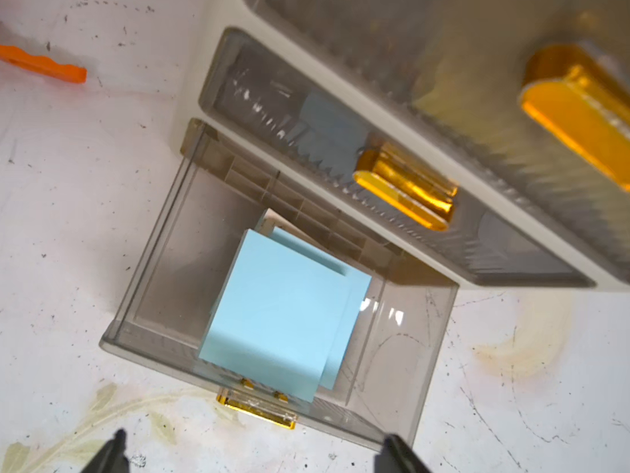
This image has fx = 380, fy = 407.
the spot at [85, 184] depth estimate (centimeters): 23
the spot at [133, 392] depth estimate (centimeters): 23
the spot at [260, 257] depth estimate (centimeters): 23
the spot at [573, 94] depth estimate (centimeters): 10
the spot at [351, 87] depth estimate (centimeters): 13
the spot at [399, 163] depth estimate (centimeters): 16
